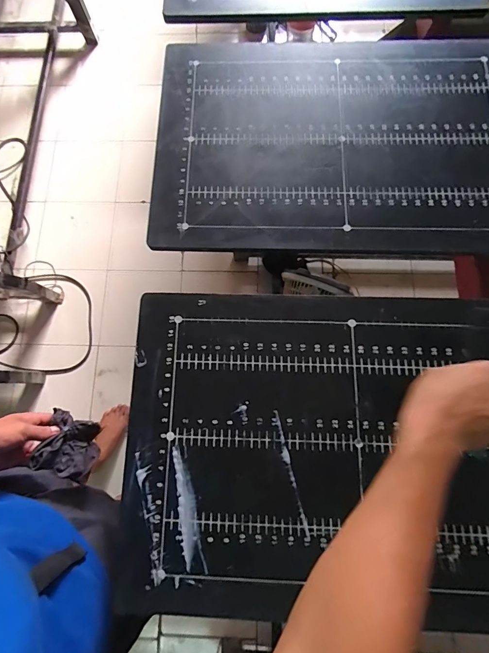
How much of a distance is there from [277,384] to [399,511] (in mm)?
217

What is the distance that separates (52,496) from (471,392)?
0.612m

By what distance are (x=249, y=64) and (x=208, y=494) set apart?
2.259 feet

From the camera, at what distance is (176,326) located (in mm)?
514

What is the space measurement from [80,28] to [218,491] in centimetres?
228.1

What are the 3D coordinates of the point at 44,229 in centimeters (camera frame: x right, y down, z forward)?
(-90.2, -44.4, 152.4)

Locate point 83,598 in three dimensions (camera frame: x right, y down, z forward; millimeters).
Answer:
(-198, 328, 463)

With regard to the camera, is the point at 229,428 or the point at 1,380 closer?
the point at 229,428

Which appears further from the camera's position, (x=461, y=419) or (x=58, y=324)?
(x=58, y=324)

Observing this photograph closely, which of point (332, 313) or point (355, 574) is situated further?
point (332, 313)

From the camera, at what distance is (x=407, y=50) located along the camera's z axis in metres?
0.591

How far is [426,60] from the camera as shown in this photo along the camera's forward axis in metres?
0.589

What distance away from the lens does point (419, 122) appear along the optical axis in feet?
1.867

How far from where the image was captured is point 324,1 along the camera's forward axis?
859 millimetres

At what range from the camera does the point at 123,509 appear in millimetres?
627

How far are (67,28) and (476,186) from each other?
2146 millimetres

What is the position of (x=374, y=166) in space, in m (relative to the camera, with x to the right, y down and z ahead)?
(0.210, -0.260, 0.557)

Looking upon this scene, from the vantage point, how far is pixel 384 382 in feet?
1.649

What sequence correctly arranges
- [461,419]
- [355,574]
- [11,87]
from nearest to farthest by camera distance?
[355,574] < [461,419] < [11,87]

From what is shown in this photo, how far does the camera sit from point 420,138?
565 mm

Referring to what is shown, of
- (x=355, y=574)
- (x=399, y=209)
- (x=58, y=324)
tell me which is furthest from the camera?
(x=58, y=324)

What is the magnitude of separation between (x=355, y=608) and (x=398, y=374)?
295mm

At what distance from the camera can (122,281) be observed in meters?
1.481
